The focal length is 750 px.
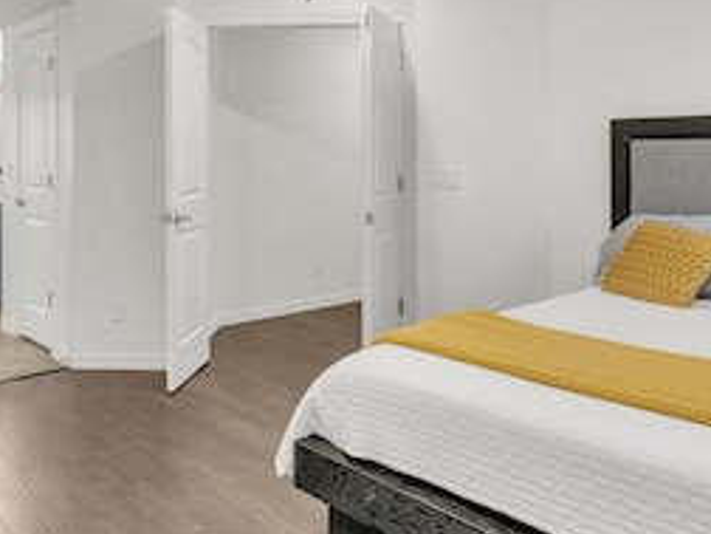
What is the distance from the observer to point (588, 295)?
128 inches

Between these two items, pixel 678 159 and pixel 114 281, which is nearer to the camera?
pixel 678 159

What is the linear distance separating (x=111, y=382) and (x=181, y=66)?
178 centimetres

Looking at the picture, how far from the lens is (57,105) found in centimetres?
444

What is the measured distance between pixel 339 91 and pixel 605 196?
2.57 meters

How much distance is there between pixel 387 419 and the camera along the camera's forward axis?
7.40ft

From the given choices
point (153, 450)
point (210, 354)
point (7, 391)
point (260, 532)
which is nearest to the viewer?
point (260, 532)

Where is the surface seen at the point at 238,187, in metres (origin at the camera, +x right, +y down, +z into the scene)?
(-0.87, -0.61, 5.54)

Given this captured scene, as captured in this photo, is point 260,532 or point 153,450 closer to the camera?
point 260,532

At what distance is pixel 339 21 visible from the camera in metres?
4.34

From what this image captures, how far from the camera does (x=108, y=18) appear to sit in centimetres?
426

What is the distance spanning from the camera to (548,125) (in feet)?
13.8

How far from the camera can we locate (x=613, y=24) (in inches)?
154

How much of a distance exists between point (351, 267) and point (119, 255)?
2.38 metres

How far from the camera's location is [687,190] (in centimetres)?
370

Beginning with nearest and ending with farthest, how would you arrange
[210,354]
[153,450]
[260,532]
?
[260,532] < [153,450] < [210,354]

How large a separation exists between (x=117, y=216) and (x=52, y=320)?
81cm

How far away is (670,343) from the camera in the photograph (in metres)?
2.52

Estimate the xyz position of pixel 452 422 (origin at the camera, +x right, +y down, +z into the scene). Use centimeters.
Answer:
(26, 40, 210)

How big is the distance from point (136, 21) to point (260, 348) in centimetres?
220

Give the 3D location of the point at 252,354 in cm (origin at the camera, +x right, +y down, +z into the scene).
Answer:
(-65, 52, 485)

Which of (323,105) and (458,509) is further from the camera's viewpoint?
(323,105)

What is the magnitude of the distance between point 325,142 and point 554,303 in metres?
3.29
